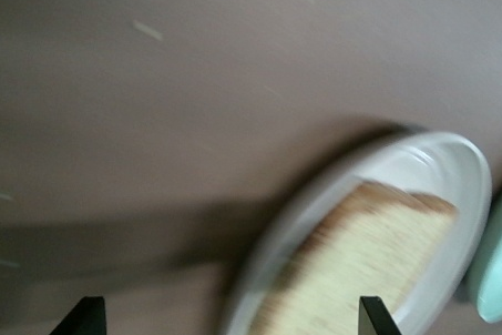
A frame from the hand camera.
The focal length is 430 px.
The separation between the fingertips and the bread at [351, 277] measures 7.1 centimetres.
